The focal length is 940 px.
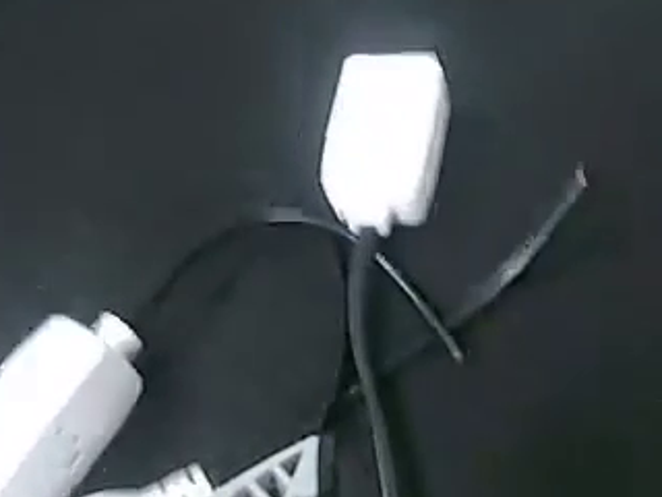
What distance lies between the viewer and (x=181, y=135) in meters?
0.28

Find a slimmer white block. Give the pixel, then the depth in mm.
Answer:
(385,135), 248 mm

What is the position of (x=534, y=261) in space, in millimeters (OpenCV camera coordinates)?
(51, 3, 234)

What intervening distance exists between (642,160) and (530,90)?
3.7cm

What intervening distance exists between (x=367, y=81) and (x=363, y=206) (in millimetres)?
35

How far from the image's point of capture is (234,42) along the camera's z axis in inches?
11.36

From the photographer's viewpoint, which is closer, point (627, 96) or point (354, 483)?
point (354, 483)

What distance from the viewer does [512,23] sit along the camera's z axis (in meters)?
0.27

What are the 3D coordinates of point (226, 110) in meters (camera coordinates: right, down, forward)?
(-0.030, -0.040, 0.277)

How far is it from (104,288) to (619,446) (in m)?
0.14

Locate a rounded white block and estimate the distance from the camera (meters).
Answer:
[42, 417], 0.227 meters

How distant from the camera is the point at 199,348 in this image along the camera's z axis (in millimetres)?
244

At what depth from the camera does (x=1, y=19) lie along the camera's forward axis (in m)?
0.32

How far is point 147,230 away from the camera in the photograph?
0.26 metres

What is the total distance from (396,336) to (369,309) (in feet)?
0.03

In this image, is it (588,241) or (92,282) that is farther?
(92,282)

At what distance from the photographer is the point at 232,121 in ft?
0.90

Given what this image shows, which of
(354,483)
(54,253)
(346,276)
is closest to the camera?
(354,483)

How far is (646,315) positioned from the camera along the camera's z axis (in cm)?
22.1
